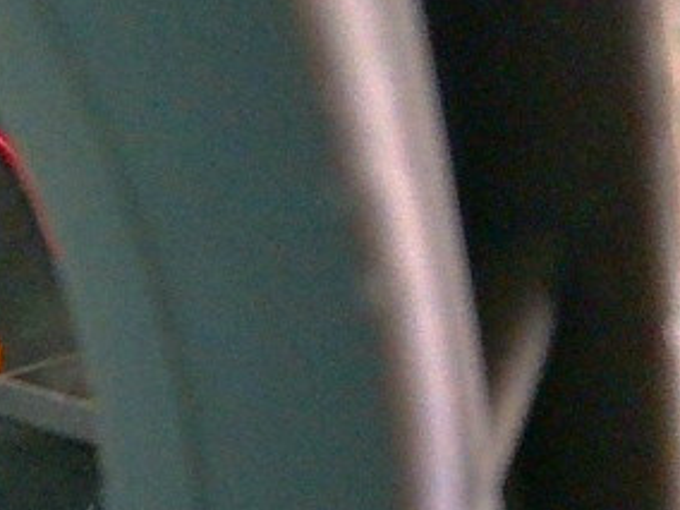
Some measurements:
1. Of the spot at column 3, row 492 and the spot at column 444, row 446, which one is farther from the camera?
the spot at column 3, row 492
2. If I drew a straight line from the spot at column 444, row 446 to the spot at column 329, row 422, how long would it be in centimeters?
0.6 cm
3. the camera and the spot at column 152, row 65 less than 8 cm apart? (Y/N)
Y
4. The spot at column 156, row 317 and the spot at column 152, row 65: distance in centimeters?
1.3 cm
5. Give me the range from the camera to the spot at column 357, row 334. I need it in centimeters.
4.5 cm
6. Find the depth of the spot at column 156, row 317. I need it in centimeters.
4.9 cm
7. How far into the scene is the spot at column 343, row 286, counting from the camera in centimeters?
4.4 cm
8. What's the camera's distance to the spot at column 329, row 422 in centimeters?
4.6 cm
